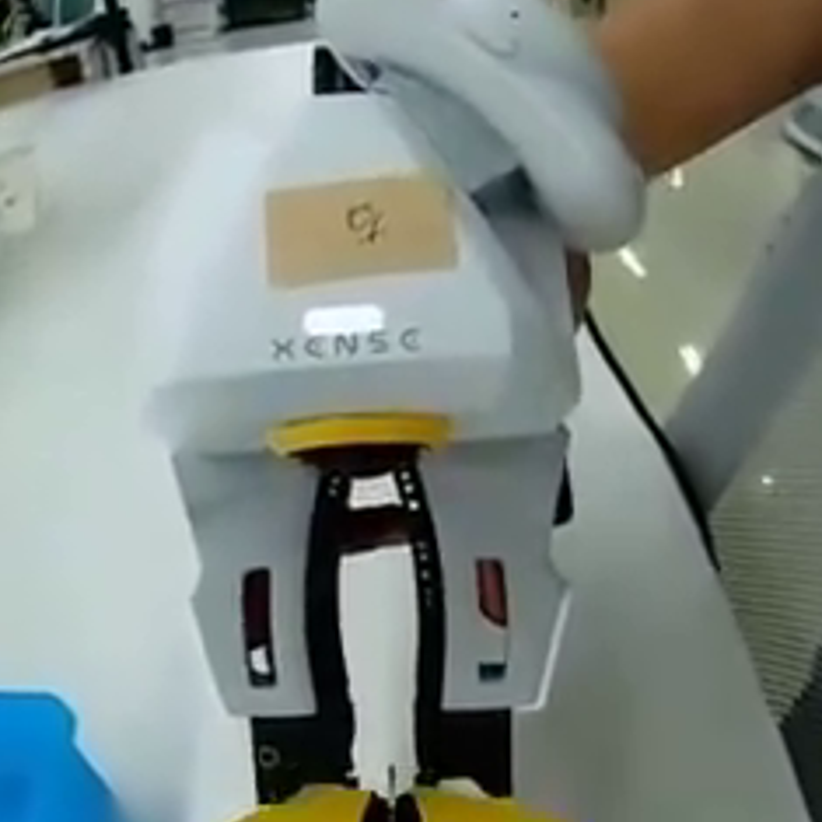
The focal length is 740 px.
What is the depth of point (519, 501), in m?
0.153
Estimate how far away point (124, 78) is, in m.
1.424
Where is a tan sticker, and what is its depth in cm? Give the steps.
Location: (383, 225)
Edge pixels: (266, 240), (454, 218)
Apparent size = sqrt((454 - 266)^2 + (240 - 218)^2) = 189 px
Real size: about 2.5 cm
Distance from the camera = focal length * real size / apparent size = 740 * 2.5 / 189 = 9.8 cm
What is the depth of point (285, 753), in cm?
15.6
